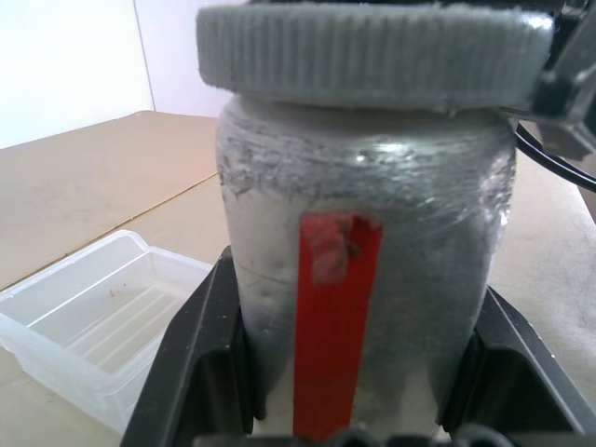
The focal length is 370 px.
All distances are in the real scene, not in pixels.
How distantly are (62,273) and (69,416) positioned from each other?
0.08 metres

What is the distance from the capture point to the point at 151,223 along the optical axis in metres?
0.34

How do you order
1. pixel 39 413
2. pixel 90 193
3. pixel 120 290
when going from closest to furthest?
pixel 39 413 < pixel 120 290 < pixel 90 193

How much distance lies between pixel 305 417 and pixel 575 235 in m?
0.34

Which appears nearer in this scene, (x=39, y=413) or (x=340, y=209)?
(x=340, y=209)

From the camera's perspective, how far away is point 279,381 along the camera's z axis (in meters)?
0.06

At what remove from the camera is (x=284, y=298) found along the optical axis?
57mm

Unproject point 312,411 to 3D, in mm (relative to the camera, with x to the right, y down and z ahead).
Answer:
(2, 32, 62)

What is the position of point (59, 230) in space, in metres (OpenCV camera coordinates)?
(-0.222, 0.006, 0.332)

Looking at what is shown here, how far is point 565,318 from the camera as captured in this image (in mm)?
220

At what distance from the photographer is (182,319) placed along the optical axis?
0.212ft

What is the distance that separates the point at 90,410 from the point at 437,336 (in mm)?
172

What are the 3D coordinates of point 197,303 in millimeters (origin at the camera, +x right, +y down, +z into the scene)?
(-19, 15, 68)

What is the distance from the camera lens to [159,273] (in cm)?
25.3

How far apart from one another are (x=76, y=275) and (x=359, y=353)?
21.4cm

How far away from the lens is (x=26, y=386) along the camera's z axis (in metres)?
0.18

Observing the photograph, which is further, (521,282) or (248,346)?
(521,282)

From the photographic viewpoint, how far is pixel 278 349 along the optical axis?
6.0 centimetres

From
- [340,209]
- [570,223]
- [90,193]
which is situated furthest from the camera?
[90,193]

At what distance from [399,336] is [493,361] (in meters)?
0.02

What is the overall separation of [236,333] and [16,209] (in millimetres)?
424

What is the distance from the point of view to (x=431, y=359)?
0.194 ft

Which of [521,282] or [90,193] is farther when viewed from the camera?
[90,193]
